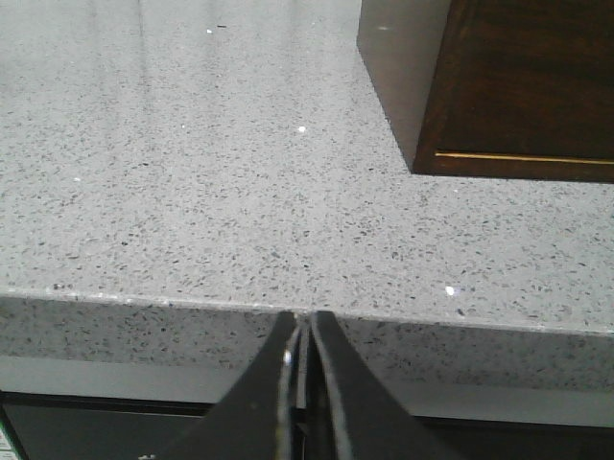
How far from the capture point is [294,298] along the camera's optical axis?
0.631 ft

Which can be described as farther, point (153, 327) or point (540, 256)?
point (540, 256)

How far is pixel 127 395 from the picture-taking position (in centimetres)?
21.6

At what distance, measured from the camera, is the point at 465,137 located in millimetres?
263

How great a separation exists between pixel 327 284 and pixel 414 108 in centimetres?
12.7

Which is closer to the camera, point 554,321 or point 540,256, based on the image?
point 554,321

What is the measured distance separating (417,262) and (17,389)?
19.1 cm

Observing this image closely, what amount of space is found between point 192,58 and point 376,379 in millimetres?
388

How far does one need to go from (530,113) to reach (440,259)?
0.330 ft

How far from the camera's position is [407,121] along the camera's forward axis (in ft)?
0.942

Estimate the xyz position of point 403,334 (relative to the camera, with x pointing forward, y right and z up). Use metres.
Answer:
(0.189, 0.038, -0.050)

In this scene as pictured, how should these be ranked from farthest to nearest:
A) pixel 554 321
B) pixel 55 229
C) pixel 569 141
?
pixel 569 141, pixel 55 229, pixel 554 321

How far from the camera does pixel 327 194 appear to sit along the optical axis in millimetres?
254

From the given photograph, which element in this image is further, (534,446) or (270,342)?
(534,446)

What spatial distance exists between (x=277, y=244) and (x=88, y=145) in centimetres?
14.2

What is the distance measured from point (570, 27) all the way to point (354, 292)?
16.4 centimetres

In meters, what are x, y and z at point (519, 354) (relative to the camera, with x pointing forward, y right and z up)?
(0.192, 0.085, -0.058)

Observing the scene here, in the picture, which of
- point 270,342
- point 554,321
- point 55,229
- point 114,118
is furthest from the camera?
point 114,118

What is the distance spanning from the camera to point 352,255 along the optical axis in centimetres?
21.5

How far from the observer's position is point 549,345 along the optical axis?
19.0cm

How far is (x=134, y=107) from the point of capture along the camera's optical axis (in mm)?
326

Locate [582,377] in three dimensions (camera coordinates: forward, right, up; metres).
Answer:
(0.198, 0.114, -0.069)

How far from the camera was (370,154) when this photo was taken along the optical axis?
0.959 feet
